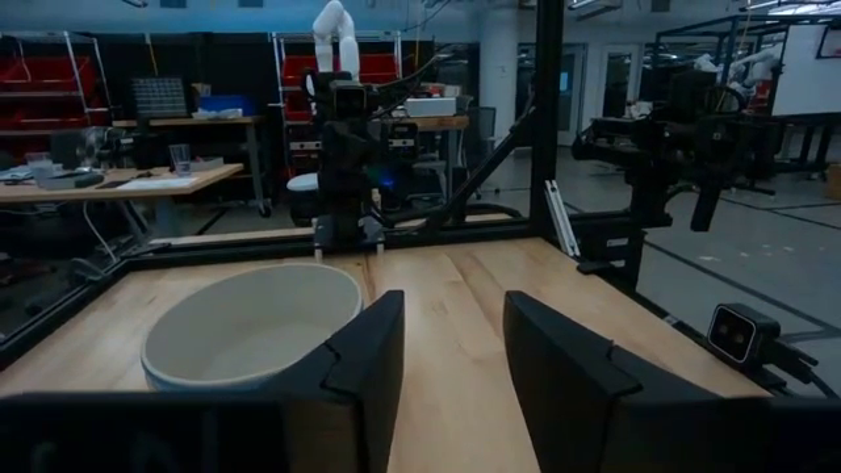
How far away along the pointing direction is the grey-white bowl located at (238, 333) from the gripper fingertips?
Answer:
261 millimeters
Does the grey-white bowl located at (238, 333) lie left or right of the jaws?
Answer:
left
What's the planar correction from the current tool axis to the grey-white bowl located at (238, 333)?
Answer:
192 millimeters to the left; 171 millimeters down
